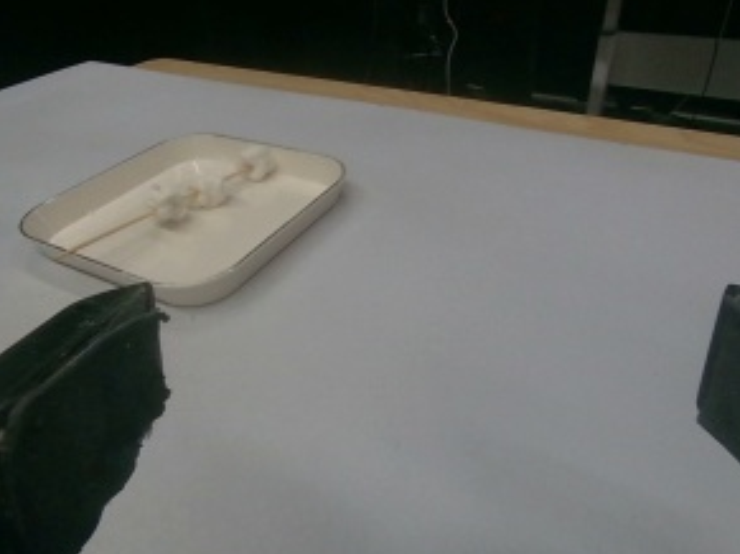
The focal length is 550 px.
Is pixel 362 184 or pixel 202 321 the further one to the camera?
pixel 362 184

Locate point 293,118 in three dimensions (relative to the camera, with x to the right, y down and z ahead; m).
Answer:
(-0.064, -0.133, 0.463)

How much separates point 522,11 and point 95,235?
1.63 metres

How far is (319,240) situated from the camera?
312 mm

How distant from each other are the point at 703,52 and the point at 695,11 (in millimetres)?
123

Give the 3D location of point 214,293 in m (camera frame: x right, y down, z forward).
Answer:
(-0.074, 0.008, 0.263)

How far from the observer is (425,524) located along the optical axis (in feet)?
0.58

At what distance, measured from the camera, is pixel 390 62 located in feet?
5.43

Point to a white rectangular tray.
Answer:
(268,229)

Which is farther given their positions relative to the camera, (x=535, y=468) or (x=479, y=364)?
(x=479, y=364)

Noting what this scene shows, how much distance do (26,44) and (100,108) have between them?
73.2 cm

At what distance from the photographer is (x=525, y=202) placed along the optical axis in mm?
334

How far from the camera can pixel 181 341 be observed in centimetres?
25.2

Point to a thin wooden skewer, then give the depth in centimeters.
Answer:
[108, 232], 32.6 centimeters

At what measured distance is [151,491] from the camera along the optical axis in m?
0.19

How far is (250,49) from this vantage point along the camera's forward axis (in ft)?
5.16

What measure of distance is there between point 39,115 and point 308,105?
0.25 meters

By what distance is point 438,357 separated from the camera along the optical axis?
235mm

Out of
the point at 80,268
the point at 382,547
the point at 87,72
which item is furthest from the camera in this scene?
the point at 87,72
